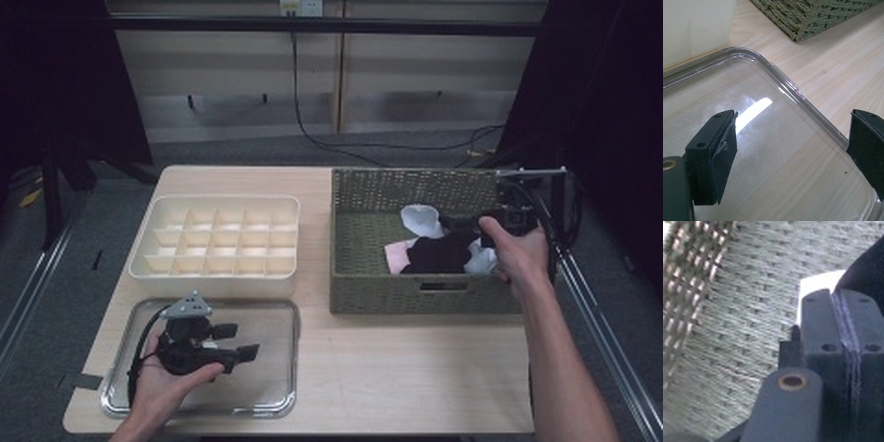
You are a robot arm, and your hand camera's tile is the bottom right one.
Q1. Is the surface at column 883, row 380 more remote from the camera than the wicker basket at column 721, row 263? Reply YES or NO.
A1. NO.

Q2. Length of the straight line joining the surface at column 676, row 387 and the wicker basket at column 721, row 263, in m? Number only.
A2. 0.112

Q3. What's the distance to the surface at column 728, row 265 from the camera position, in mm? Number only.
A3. 332

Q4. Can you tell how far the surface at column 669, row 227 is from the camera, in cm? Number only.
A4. 28.9

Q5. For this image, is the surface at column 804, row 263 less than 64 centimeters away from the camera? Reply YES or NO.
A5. YES.

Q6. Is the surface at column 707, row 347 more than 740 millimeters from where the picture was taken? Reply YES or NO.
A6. NO.

